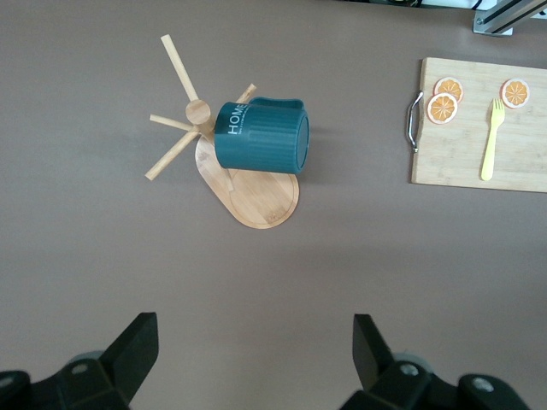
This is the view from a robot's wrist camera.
Query: If you measured from the camera, would point (513, 312) or point (258, 69) be closer?
Result: Point (258, 69).
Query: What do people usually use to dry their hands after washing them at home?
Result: A towel
Query: Point (192, 20) and the cup seen at (261, 137): which is further from the camera?
Result: Point (192, 20).
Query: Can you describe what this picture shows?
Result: Seen from above, a teal mug hangs on a wooden mug stand on a grey surface, with a wooden board holding orange slices and a yellow fork to the right and two black gripper fingers at the bottom.
